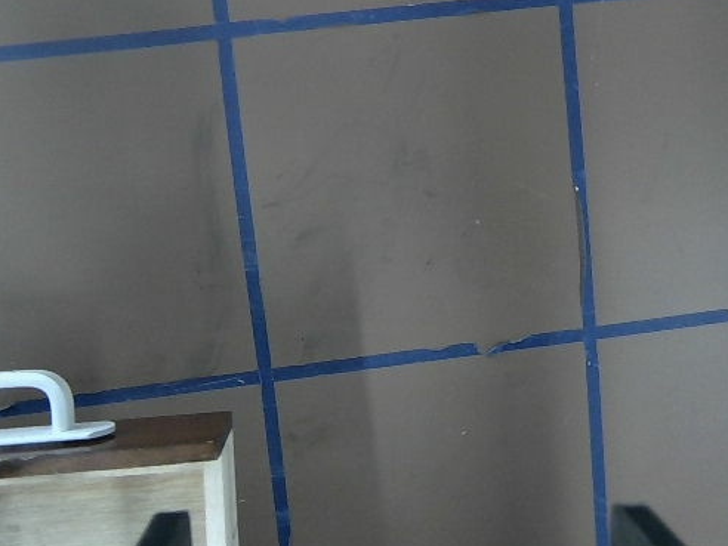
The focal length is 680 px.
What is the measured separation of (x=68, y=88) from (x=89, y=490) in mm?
261

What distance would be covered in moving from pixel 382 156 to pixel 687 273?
0.794 feet

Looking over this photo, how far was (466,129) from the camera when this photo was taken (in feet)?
1.580

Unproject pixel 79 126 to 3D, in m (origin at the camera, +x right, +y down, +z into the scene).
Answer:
(-0.192, -0.099, 0.456)

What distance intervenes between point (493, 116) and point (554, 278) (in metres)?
0.125

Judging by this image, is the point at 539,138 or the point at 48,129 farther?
the point at 539,138

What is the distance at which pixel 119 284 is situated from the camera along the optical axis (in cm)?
47.0

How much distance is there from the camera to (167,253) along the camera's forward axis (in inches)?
18.53

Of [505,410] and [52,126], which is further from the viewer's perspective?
[505,410]

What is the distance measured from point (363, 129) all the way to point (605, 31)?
185mm

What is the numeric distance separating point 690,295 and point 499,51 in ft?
0.750

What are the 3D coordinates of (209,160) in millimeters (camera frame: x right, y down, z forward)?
(-106, -77, 466)

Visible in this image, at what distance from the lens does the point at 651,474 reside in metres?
0.525

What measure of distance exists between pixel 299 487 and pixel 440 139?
27.0 cm

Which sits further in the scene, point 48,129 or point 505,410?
point 505,410

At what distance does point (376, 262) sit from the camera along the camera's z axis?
486 millimetres

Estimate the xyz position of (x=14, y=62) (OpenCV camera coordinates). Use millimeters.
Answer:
(-232, -140, 447)

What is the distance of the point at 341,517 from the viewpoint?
50.4cm

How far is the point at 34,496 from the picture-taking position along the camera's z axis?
36.5 cm

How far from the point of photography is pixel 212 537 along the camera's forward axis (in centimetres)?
33.6

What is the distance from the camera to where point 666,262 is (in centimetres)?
50.7
